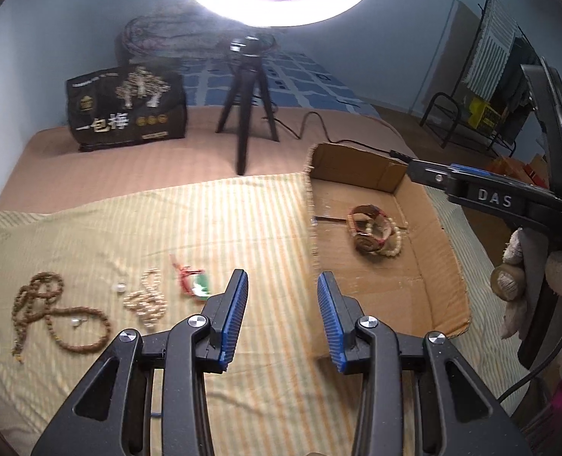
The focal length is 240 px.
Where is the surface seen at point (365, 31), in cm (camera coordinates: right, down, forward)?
(60.5, -138.8, 114.3)

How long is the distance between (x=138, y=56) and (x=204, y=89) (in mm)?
552

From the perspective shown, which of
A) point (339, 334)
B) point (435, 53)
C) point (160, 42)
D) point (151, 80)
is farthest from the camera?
point (435, 53)

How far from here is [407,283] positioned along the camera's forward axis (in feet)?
0.84

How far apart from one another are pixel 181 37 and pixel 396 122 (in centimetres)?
154.3

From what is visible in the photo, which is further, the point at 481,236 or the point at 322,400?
the point at 481,236

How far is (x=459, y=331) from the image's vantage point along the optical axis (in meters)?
0.17

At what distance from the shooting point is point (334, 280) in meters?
0.11

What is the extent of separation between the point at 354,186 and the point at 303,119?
23.0cm

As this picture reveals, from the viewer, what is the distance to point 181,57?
761mm

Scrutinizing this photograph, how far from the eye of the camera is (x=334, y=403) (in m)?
0.17

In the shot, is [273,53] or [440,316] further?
[273,53]

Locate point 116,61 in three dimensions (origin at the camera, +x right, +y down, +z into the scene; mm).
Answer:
(-740, -732, 653)

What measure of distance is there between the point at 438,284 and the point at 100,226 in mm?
428

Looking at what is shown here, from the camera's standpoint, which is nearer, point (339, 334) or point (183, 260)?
point (339, 334)

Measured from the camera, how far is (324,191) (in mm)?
328

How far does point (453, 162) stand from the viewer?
4.306 ft

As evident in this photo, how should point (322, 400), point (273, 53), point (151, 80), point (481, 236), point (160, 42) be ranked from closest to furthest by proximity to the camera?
point (322, 400), point (151, 80), point (160, 42), point (481, 236), point (273, 53)

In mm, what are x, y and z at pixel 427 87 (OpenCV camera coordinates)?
(1311, -1235, 1516)

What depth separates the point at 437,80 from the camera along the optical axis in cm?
144.7

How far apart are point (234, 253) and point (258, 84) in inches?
10.01

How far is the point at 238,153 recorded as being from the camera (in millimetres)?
336

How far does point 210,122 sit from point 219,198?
8.81 inches
